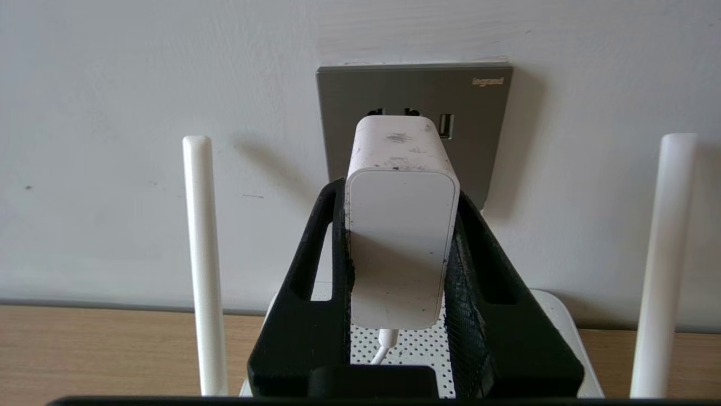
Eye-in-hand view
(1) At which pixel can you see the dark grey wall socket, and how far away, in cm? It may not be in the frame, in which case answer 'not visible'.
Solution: 348,96, 15.9 centimetres
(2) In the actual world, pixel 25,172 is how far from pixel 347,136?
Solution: roughly 19.7 centimetres
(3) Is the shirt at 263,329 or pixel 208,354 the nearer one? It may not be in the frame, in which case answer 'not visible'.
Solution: not visible
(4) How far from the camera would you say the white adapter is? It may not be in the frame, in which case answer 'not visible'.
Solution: roughly 10.0 centimetres
